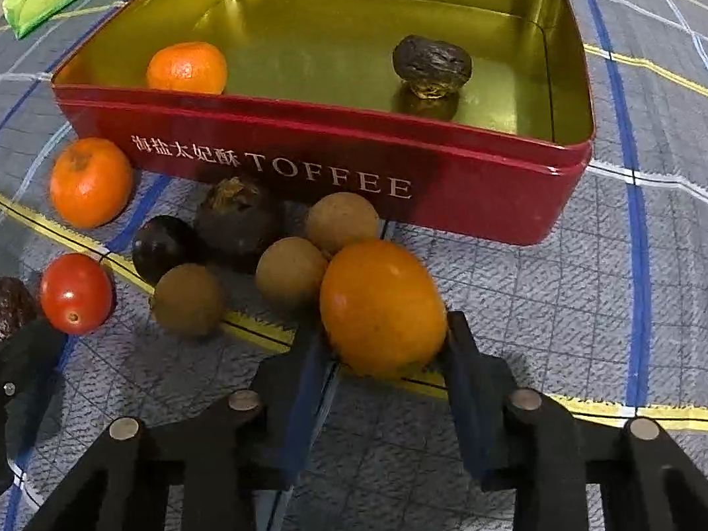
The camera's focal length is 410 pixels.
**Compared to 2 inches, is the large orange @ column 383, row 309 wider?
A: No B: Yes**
A

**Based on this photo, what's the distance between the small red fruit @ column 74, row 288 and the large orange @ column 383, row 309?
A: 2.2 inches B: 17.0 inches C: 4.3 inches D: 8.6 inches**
C

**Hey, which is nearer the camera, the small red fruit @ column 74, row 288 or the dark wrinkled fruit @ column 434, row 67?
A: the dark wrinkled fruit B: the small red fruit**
B

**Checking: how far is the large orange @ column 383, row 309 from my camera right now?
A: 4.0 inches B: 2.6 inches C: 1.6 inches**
A

